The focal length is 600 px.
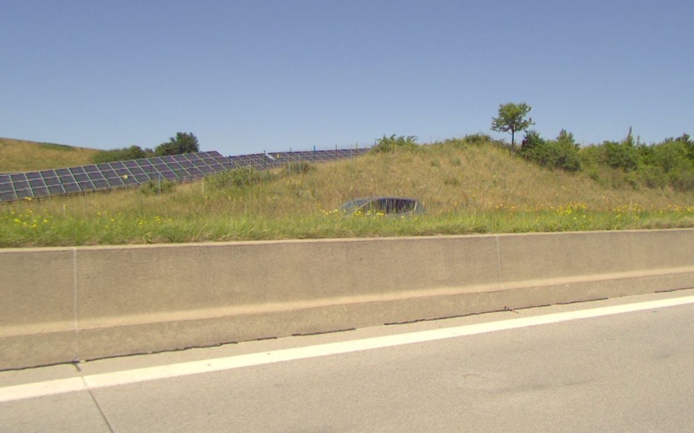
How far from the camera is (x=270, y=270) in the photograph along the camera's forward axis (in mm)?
6063

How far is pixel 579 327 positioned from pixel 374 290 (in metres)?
2.21

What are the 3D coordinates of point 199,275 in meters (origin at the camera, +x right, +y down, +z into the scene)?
(-1.41, 0.54, 5.74)

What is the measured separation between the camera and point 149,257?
546 cm

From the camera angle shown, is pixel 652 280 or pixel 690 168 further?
pixel 690 168

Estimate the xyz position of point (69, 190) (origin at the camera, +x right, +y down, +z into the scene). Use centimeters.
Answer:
(-1899, -170, 4026)

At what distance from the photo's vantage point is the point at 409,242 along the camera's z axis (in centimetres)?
707

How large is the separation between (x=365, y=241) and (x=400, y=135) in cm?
4487

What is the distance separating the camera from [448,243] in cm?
742

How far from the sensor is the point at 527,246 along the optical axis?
8175mm

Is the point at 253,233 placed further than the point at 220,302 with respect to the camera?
Yes

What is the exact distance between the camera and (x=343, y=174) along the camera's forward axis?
40950 millimetres

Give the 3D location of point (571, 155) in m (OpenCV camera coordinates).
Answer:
(20.65, -5.47, 56.28)

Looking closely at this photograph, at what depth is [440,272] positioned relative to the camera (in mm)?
7310

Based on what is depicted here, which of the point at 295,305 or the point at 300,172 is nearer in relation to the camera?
the point at 295,305

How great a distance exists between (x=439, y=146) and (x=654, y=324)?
1789 inches

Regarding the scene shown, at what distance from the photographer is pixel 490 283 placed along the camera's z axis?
766 cm

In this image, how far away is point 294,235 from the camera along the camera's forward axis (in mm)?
6474

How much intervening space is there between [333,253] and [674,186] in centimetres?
6334

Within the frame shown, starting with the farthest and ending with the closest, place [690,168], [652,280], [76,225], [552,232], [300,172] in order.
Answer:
1. [690,168]
2. [300,172]
3. [652,280]
4. [552,232]
5. [76,225]

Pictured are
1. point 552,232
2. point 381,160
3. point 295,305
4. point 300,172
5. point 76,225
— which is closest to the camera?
point 76,225

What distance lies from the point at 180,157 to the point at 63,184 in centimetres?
1027

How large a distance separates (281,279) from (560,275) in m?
4.25
